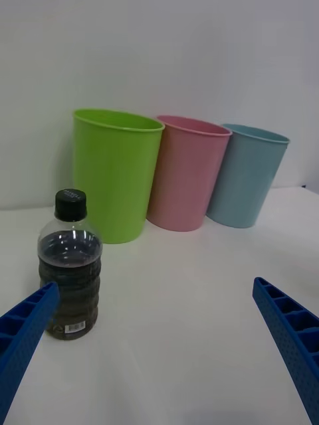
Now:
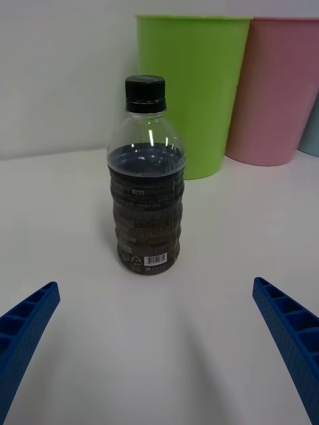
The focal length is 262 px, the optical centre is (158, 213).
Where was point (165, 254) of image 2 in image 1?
[83, 321]
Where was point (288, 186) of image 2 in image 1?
[195, 251]
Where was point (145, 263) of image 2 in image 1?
[66, 331]
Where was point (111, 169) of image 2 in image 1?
[40, 258]
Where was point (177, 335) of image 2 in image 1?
[88, 396]
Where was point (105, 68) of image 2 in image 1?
[43, 141]
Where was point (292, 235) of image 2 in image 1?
[191, 297]
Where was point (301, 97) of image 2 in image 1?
[203, 182]
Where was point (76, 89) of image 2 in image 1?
[13, 156]
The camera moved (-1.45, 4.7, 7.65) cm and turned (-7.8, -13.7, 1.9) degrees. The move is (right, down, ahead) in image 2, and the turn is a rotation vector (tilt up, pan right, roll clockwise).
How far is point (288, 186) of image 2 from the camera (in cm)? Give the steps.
Match in image 1: (195, 251)
Lens distortion: small
With the camera's turn undone = (195, 251) rotated by (7.8, 13.7, -1.9) degrees = (263, 214)
Disparity in y = 214 - 186 = 28 px
Pixels from centre = 214 - 213 = 1 px
Depth = (focal length · move down - pixels from centre · move ahead) / disparity = (262 · 4.7 - 1 · 7.65) / 28 = (1231.4 - 7.65) / 28 = 1223.75 / 28 = 43.7 cm
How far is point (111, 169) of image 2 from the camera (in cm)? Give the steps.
Match in image 1: (40, 258)
Lens distortion: small
With the camera's turn undone = (40, 258) rotated by (7.8, 13.7, -1.9) degrees = (111, 222)
Disparity in y = 222 - 169 = 53 px
Pixels from centre = 222 - 213 = 9 px
Depth = (focal length · move down - pixels from centre · move ahead) / disparity = (262 · 4.7 - 9 · 7.65) / 53 = (1231.4 - 68.85) / 53 = 1162.55 / 53 = 21.9 cm
